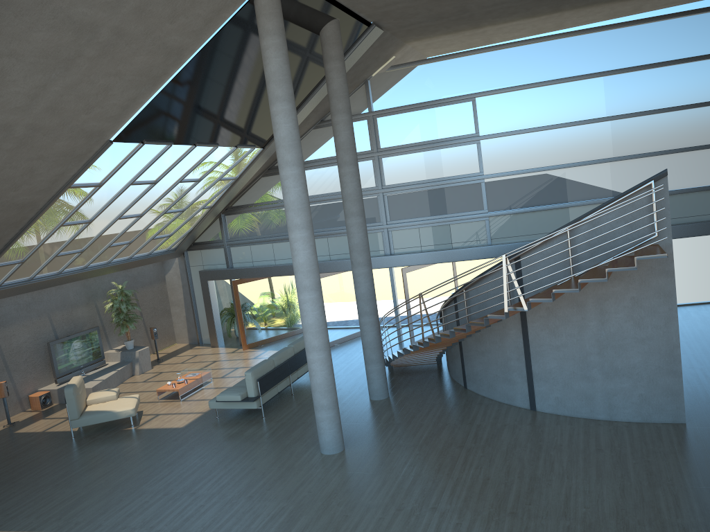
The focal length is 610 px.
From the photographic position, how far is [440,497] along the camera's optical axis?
767cm

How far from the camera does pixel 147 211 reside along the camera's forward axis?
13.5m

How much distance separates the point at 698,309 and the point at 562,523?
1022cm

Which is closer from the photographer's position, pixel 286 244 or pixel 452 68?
pixel 452 68

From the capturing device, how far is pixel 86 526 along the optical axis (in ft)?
26.8

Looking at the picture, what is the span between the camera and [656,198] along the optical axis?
334 inches

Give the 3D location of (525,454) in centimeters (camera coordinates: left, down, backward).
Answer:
(-237, 261, -853)

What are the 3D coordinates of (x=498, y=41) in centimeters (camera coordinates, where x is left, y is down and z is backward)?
(-358, -559, -1531)

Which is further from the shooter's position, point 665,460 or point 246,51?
point 246,51

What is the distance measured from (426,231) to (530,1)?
5463 millimetres

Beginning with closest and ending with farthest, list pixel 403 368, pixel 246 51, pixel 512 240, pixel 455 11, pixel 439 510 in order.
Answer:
pixel 439 510, pixel 246 51, pixel 455 11, pixel 403 368, pixel 512 240

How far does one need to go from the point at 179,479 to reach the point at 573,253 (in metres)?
6.79

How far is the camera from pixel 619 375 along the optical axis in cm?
906

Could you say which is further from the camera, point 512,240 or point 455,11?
point 512,240

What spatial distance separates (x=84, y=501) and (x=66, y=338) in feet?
22.4

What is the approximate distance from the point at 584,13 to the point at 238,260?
1062cm

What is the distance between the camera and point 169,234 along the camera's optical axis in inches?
635

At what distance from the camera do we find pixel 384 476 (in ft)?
27.6

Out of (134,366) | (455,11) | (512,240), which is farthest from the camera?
(134,366)

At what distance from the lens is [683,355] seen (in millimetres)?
11746

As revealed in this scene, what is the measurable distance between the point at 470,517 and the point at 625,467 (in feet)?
7.28

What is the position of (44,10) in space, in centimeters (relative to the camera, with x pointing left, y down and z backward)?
(332, -273, -658)

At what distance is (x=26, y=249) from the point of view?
11.6 meters
